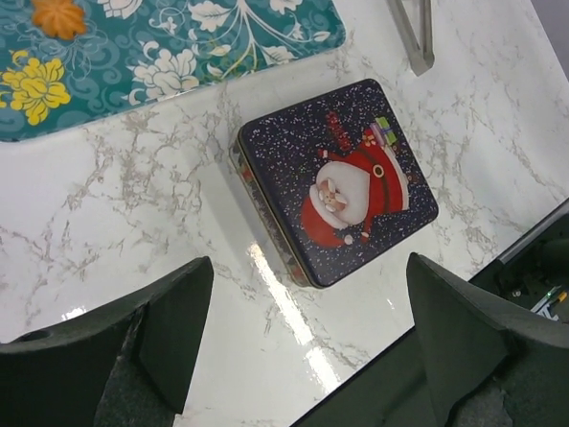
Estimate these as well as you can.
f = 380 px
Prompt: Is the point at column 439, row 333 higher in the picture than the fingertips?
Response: no

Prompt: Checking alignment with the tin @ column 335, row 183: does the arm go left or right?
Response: right

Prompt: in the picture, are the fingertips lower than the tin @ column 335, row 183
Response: yes

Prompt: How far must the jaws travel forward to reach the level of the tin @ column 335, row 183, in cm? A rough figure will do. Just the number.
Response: 18

